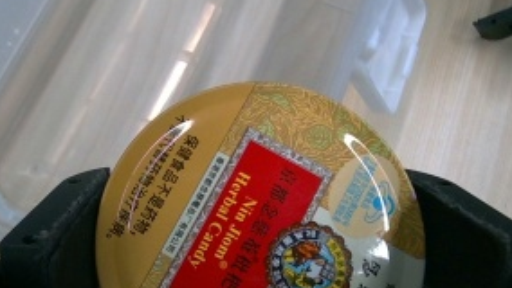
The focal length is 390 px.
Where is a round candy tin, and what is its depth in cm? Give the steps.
Pixel: (262, 243)
Opposite edges: (98, 232), (422, 232)
Apparent size = 422 − 98 = 324 px
Actual size ≈ 6.6 cm
Depth = focal length × actual size ÷ apparent size = 390 × 6.6 ÷ 324 = 7.9 cm
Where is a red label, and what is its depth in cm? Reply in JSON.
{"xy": [269, 189], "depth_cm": 7.9}
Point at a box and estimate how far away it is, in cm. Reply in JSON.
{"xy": [17, 54], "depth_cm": 27.8}
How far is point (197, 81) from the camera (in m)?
0.27
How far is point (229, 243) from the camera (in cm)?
7.8
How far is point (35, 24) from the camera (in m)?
0.28
